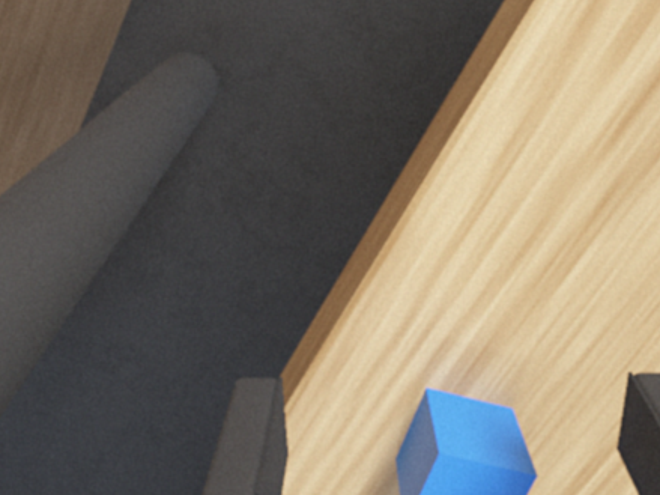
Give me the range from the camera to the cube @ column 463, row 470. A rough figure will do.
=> 20 cm
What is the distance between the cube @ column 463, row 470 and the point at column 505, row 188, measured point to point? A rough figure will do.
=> 8 cm
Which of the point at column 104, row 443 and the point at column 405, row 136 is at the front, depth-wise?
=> the point at column 405, row 136
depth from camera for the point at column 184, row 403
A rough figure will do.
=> 130 cm
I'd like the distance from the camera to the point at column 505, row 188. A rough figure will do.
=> 19 cm
